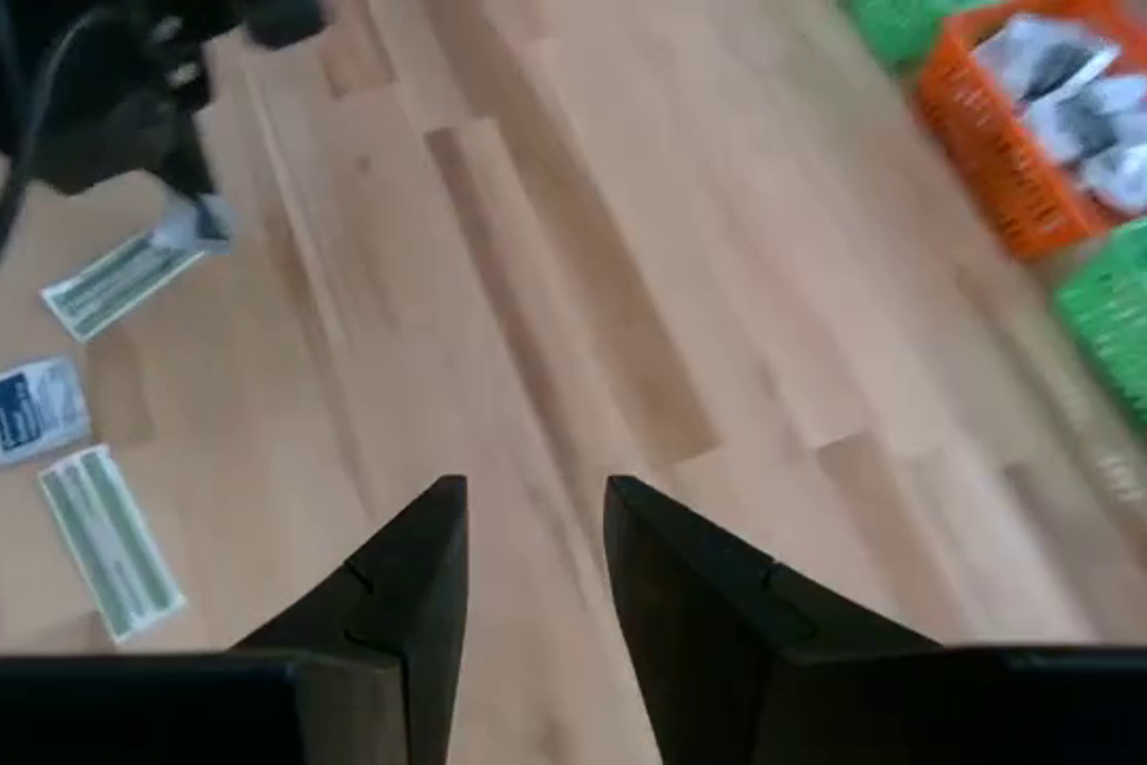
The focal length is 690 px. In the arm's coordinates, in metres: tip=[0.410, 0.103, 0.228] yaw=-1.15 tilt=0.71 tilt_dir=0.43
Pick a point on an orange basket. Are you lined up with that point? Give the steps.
Orange basket: at (1046, 215)
Spot straight below the gripper: (503, 588)
Gap right in the picture ≈ 0.295 m
Gap up in the picture ≈ 0.194 m
Picture right, in the arm's axes = (cos(yaw), sin(yaw)) = (cos(-1.15), sin(-1.15)) = (0.408, -0.913)
Picture up, in the arm's axes = (-sin(yaw), cos(yaw)) = (0.913, 0.408)
Move = gap right * picture right + gap up * picture up = 0.295 * (0.408, -0.913) + 0.194 * (0.913, 0.408) = (0.297, -0.190) m
New position = tip + move = (0.410, 0.103) + (0.297, -0.190) = (0.707, -0.087) m
Length of the move = sqrt(0.297^2 + (-0.190)^2) = 0.353 m
Lined up (within 0.02 m)? 0.353 >= 0.02, so no
